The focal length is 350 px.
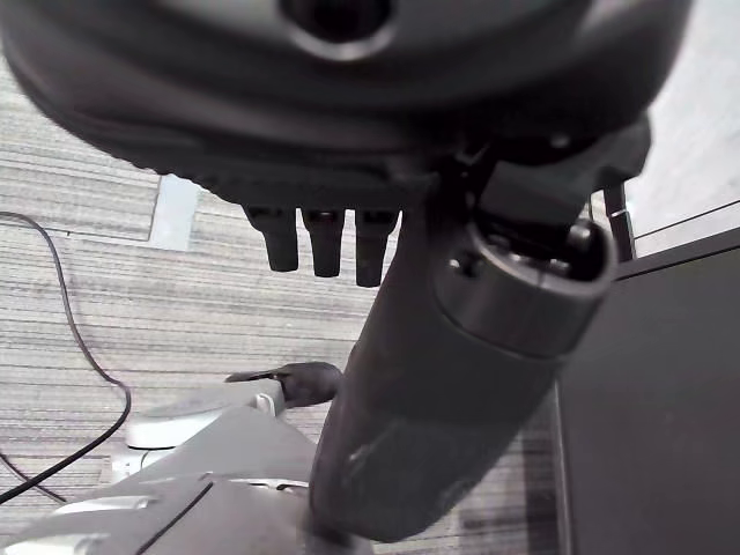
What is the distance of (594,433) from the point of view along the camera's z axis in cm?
40.2

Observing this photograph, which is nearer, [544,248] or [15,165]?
[544,248]

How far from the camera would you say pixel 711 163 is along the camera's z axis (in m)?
0.72

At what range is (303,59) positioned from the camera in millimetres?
40

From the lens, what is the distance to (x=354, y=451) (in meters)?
0.09

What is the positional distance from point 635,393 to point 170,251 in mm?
667

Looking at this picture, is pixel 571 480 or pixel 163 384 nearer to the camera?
pixel 571 480

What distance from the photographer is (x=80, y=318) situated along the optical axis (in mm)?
526

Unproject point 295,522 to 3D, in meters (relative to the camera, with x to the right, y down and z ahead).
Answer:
(-0.026, 0.082, 0.124)

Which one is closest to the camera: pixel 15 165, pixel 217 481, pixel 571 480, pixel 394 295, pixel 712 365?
pixel 394 295

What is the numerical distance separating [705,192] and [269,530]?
101.0 centimetres

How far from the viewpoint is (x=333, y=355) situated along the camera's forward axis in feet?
2.02

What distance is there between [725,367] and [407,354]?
0.37 m

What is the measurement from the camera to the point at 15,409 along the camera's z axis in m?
0.48

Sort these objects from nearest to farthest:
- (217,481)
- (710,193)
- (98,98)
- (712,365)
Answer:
(98,98) → (217,481) → (712,365) → (710,193)

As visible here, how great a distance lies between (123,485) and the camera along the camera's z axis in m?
0.13

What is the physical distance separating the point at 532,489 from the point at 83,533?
31.00 inches

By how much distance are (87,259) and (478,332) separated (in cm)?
66.7

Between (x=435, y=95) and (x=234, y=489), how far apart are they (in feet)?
0.50

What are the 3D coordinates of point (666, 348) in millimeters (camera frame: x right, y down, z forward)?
(289, 56, 337)

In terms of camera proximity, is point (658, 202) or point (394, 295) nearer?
point (394, 295)

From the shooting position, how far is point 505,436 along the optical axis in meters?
0.07

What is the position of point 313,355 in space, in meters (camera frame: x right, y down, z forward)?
(-0.098, 0.113, 0.608)
